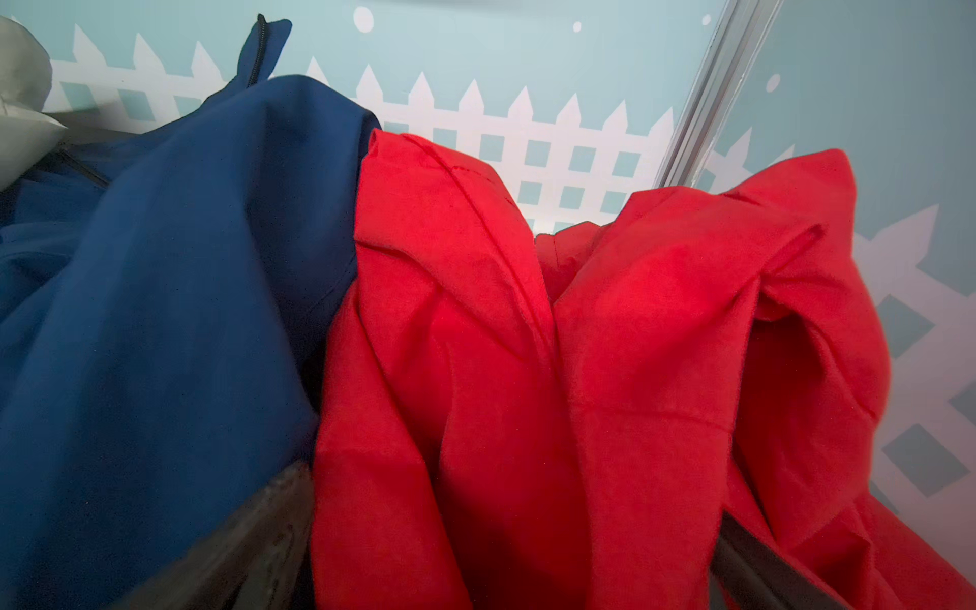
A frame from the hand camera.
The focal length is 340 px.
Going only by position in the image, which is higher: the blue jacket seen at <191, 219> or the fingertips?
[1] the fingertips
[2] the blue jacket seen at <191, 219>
2
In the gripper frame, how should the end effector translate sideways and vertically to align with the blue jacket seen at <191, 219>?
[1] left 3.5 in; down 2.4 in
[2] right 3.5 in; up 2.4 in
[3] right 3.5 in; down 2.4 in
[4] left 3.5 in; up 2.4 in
4
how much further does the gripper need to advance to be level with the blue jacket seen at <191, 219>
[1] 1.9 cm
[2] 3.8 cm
2
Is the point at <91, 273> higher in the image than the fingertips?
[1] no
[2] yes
2
